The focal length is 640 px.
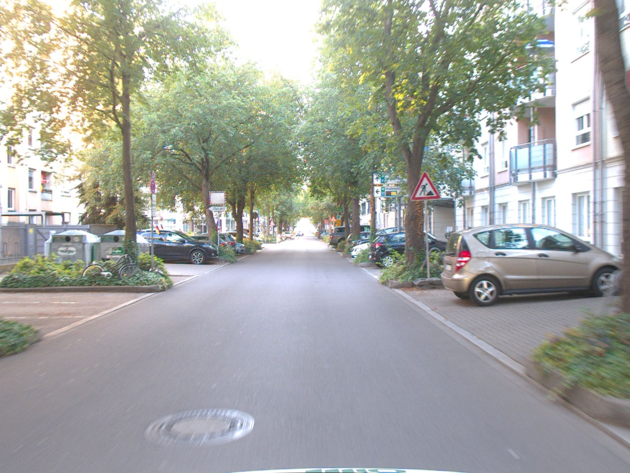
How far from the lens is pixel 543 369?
6.48 metres

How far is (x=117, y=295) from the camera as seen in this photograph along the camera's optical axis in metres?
16.9

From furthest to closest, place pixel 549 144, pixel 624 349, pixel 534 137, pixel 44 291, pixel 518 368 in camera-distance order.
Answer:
pixel 534 137, pixel 549 144, pixel 44 291, pixel 518 368, pixel 624 349

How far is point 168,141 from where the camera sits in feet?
95.8

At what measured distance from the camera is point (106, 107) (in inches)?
704

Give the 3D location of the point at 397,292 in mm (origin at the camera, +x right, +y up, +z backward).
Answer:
(2172, -1409, -16829)

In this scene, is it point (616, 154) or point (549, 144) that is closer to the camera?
point (616, 154)

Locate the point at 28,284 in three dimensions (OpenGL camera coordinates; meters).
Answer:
(-7.96, -1.27, -17.80)

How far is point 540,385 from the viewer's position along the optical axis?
6.64 metres

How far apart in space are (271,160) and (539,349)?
3686 cm

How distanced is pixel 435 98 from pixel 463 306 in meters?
5.95

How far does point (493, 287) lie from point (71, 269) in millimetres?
13224

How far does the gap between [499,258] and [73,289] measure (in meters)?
11.4

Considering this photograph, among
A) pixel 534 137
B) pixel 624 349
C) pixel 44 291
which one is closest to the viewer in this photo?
pixel 624 349

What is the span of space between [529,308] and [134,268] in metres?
11.2

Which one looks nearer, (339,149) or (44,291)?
(44,291)

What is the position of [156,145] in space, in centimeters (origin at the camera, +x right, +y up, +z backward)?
(-735, 402, -2948)

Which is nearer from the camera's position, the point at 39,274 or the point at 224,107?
the point at 39,274

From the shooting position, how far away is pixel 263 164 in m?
43.2

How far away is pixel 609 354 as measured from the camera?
583 centimetres

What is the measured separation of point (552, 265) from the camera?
513 inches

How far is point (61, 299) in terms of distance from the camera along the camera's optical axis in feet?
53.3

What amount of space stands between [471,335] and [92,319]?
7.29 meters
